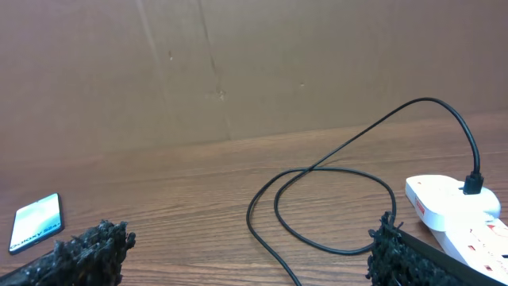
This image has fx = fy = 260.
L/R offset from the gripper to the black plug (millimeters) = right: 227
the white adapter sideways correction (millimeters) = right: 211
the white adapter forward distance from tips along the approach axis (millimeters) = 135
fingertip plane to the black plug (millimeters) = 151
